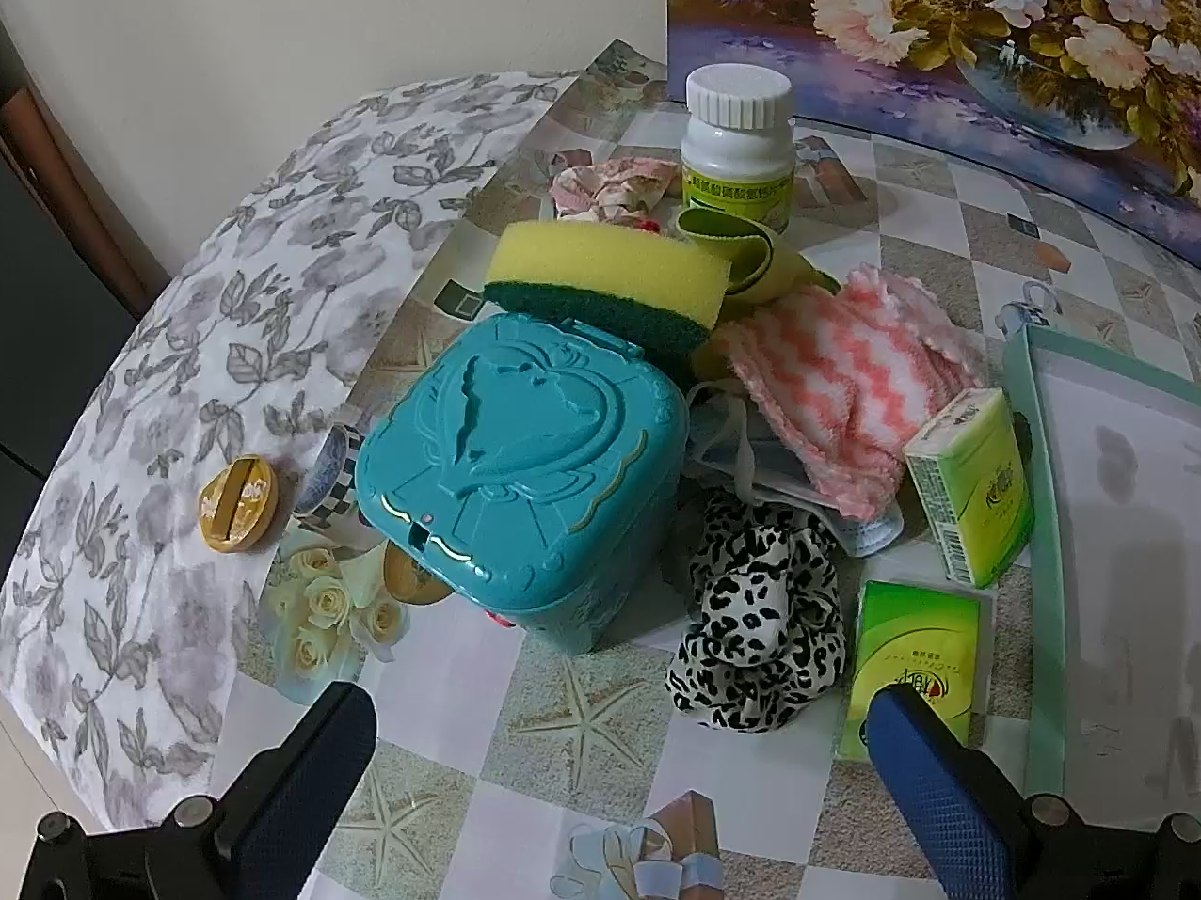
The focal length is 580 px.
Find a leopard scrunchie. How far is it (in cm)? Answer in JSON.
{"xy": [759, 620], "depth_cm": 16.7}
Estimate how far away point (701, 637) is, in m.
0.170
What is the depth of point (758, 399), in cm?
18.1
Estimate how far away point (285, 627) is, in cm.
21.5
